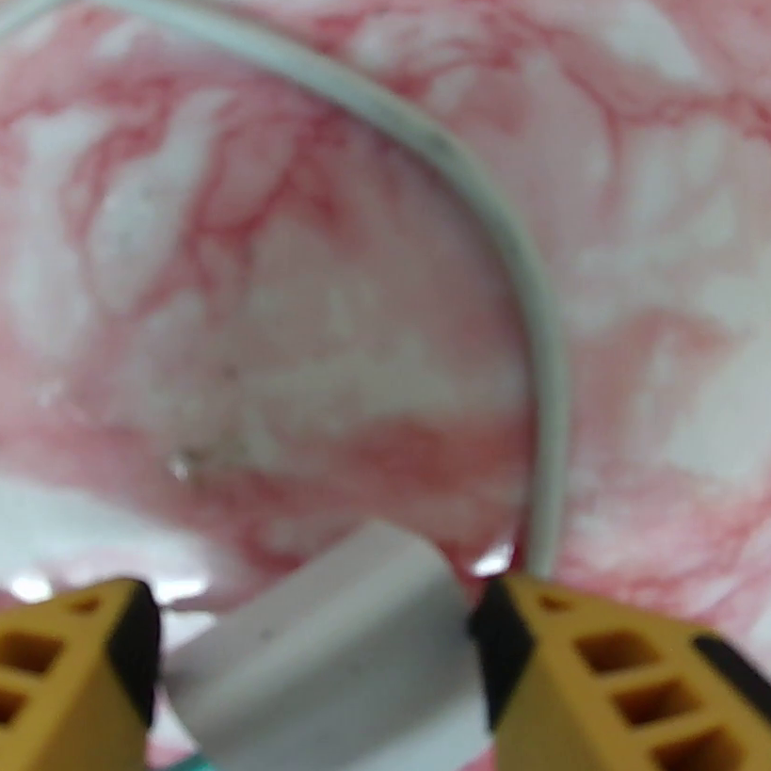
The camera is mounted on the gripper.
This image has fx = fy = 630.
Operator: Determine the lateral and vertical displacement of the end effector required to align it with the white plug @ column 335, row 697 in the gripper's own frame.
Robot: 0 cm right / 1 cm down
